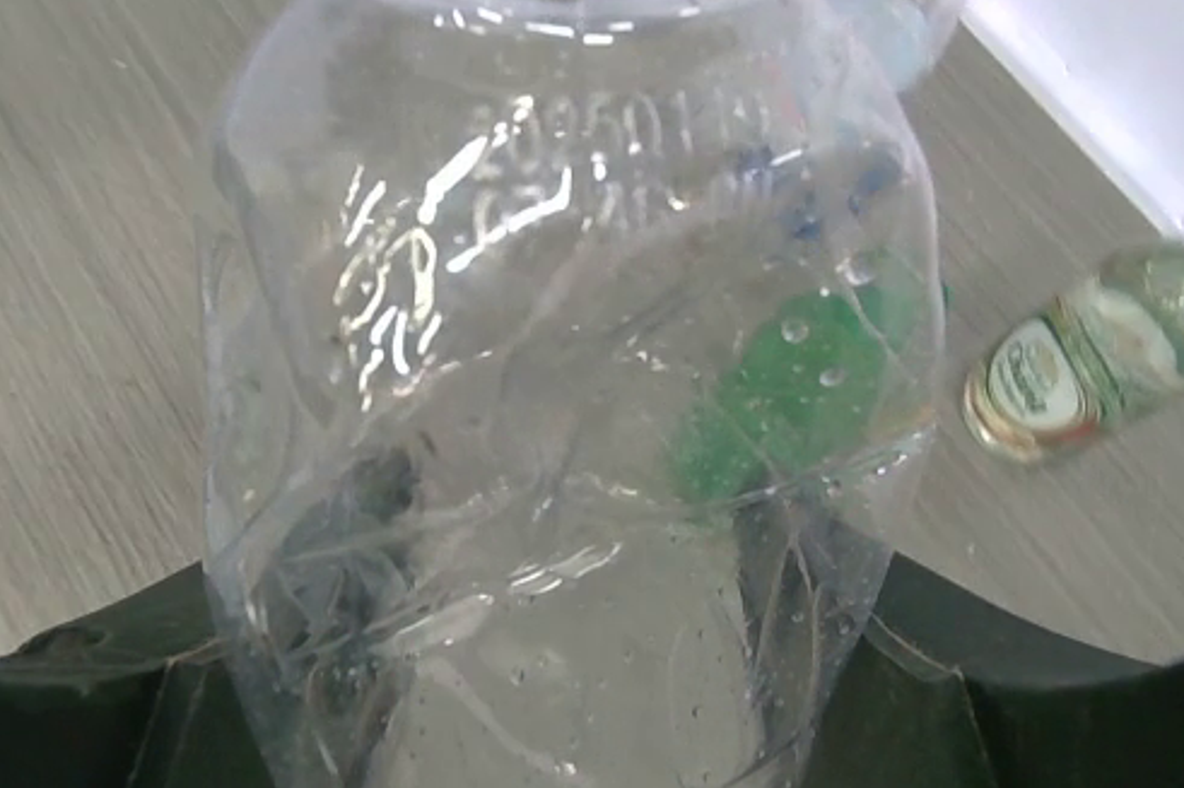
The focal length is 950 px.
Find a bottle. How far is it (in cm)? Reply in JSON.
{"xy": [1153, 326], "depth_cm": 37.0}
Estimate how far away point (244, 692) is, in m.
0.08
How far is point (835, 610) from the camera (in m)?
0.09
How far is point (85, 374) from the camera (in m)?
0.37
